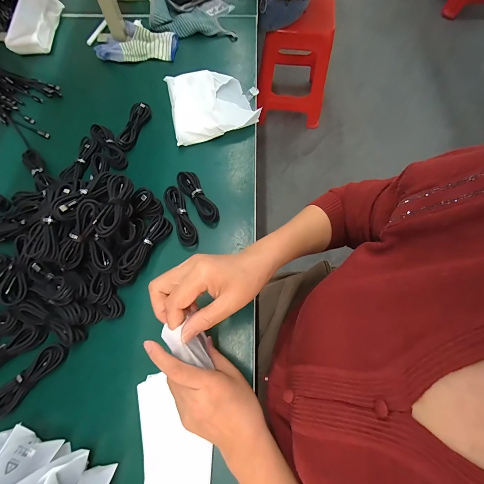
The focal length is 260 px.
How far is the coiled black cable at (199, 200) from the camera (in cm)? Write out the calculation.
Edges: (180, 171), (216, 224)
Actual size ~ 11.5 cm
Size in pixels = sqrt((216 - 180)**2 + (224 - 171)**2) = 64 px
Depth = focal length * actual size / size in pixels = 260 * 11.5 / 64 = 46.7 cm
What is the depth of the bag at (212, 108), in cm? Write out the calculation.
Edges: (173, 126), (261, 108)
Actual size ~ 18.6 cm
Size in pixels = sqrt((261 - 173)**2 + (126 - 108)**2) = 90 px
Depth = focal length * actual size / size in pixels = 260 * 18.6 / 90 = 53.7 cm
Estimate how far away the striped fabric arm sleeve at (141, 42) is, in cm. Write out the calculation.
Edges: (94, 46), (177, 44)
Actual size ~ 19.1 cm
Size in pixels = sqrt((177 - 94)**2 + (46 - 44)**2) = 83 px
Depth = focal length * actual size / size in pixels = 260 * 19.1 / 83 = 59.8 cm
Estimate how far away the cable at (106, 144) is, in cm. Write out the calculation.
Edges: (94, 124), (124, 169)
Actual size ~ 10.5 cm
Size in pixels = sqrt((124 - 94)**2 + (169 - 124)**2) = 54 px
Depth = focal length * actual size / size in pixels = 260 * 10.5 / 54 = 50.6 cm
